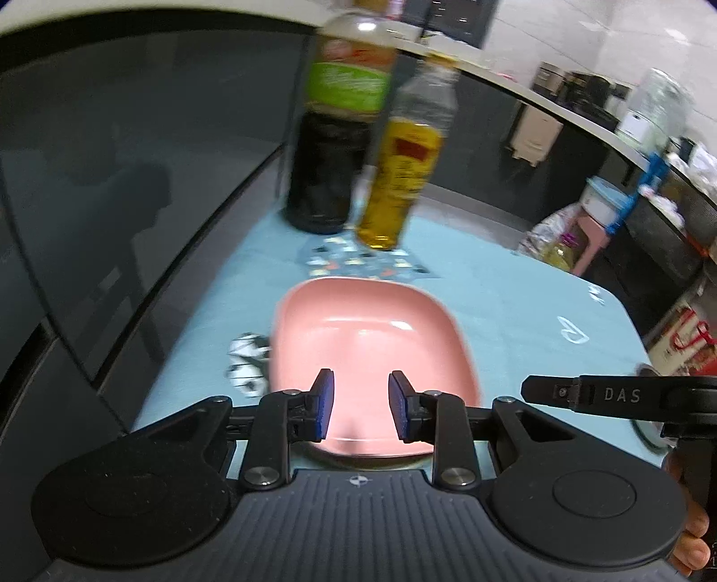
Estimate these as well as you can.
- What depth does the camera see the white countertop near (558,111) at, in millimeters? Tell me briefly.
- 1166 mm or so.
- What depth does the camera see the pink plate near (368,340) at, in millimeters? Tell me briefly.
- 257 mm or so.
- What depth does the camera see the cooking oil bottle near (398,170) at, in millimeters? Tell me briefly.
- 300 mm or so.
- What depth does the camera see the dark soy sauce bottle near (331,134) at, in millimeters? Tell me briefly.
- 283 mm or so.
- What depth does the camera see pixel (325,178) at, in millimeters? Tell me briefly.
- 313 mm or so.
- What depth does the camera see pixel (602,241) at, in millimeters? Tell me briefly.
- 1015 mm or so.
